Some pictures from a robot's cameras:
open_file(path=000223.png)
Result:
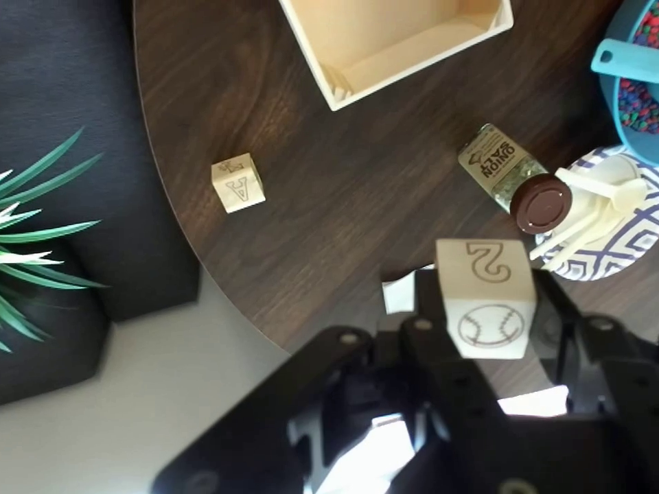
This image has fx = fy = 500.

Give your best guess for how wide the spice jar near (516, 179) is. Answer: approx. 4 cm
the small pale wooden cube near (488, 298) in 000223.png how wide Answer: approx. 3 cm
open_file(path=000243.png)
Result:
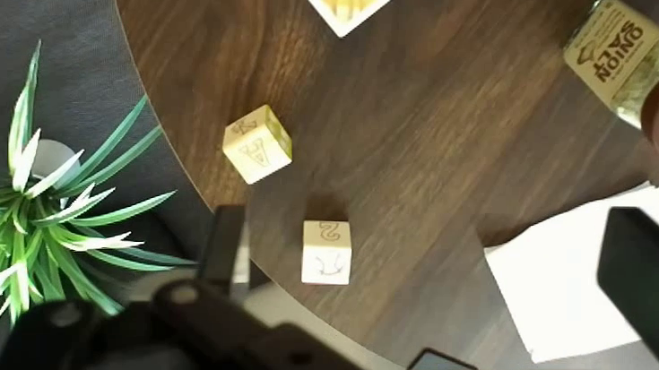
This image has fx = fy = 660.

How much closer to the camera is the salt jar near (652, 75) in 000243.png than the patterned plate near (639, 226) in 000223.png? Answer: 20 cm
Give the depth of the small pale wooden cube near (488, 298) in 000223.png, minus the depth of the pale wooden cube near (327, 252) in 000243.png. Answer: -27 cm
